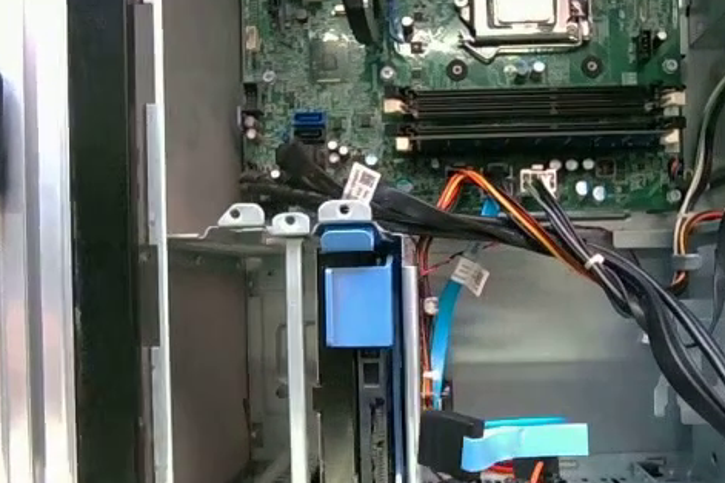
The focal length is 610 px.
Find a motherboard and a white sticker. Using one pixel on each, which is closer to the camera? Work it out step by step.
Motherboard: pixel (428, 40), depth ≈ 33.9 cm
White sticker: pixel (468, 274), depth ≈ 30.6 cm
Compare the depths: 30.6 < 33.9
Closer: white sticker
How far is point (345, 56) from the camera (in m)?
0.34
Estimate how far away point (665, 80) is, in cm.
33.6
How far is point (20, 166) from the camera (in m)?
0.36
